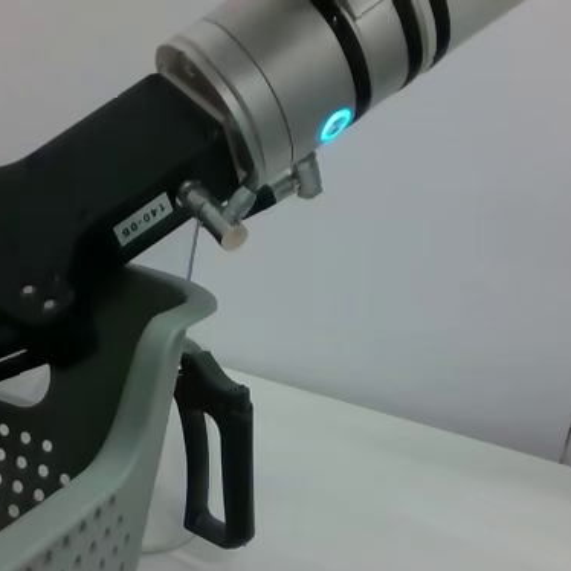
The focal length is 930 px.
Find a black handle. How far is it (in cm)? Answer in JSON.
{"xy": [206, 390], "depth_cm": 49.4}
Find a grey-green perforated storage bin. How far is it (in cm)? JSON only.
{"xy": [17, 542], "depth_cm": 19.5}
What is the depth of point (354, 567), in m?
0.564
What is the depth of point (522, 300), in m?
0.836
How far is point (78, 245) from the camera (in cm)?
30.1
